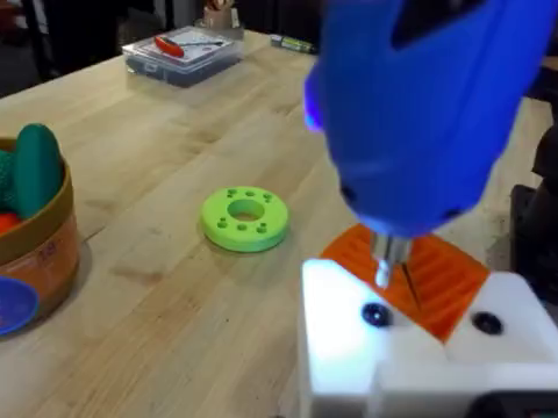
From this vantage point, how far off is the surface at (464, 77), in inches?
Maybe 2.7 inches.

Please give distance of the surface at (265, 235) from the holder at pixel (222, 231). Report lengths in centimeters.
About 4.1 centimeters apart.

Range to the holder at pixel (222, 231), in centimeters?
It's roughly 40.6 centimeters from the lens.

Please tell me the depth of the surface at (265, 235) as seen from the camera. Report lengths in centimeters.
Depth: 40.8 centimeters.

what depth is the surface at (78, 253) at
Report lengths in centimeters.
Somewhere near 35.6 centimeters.

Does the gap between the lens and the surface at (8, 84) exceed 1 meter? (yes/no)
yes

